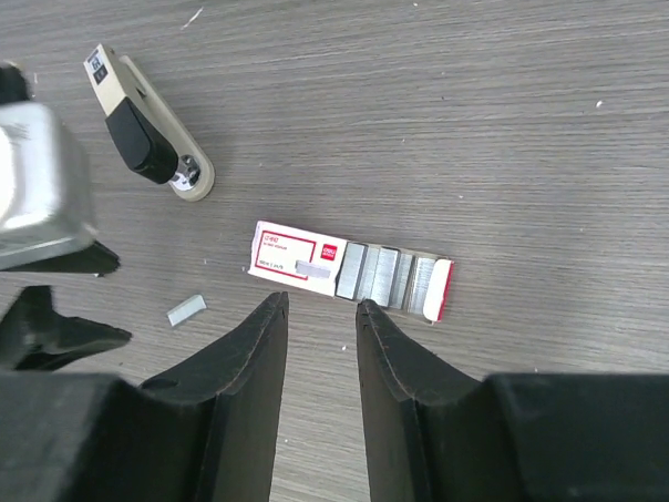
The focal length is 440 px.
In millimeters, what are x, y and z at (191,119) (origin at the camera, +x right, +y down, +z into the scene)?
(-116, -106, 348)

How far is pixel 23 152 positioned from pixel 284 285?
0.667ft

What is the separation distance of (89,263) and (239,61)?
0.188 m

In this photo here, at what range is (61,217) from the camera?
0.119 meters

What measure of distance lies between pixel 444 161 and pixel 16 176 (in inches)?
8.94

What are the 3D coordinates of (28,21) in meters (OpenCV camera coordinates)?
(-0.307, -0.230, 0.428)

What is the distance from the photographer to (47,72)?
1.352 ft

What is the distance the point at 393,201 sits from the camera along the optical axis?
0.933 ft

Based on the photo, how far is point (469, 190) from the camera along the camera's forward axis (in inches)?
10.58

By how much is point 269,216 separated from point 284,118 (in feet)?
0.240

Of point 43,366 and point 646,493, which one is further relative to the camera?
point 43,366

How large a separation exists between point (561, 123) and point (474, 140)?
4.9 centimetres

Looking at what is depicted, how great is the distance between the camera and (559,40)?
25.9 cm

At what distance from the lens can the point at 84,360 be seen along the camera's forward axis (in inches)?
14.38

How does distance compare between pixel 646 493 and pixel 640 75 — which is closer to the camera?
pixel 646 493

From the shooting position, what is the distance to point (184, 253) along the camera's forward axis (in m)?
0.338

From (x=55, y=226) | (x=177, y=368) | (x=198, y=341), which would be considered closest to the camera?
(x=177, y=368)

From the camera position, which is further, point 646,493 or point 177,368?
point 177,368

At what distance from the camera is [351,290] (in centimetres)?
27.8

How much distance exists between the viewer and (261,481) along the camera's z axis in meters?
0.094

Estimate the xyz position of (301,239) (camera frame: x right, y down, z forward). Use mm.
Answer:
(-22, -7, 292)

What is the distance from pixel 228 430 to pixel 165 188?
32.3 centimetres

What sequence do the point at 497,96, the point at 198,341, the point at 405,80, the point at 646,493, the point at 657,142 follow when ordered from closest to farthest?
the point at 646,493
the point at 657,142
the point at 497,96
the point at 405,80
the point at 198,341
